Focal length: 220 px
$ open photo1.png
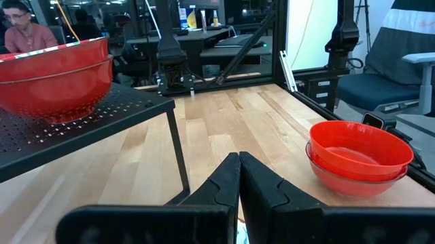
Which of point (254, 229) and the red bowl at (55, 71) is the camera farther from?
The red bowl at (55, 71)
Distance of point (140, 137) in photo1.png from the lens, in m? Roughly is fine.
Approx. 0.50m
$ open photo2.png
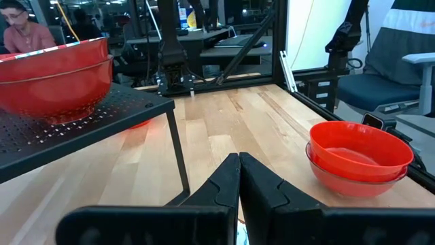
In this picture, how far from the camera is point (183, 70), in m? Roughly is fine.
Approx. 0.73m
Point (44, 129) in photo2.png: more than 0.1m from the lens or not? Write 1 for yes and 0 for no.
1
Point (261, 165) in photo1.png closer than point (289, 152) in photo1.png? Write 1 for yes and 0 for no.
1
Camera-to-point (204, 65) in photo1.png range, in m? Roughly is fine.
Approx. 1.12m
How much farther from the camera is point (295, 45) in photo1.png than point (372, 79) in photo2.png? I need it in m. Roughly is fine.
1.44m
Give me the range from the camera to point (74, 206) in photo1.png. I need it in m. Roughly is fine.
Approx. 0.32m
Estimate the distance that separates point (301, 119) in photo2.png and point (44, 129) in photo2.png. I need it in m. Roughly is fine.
Approx. 0.49m
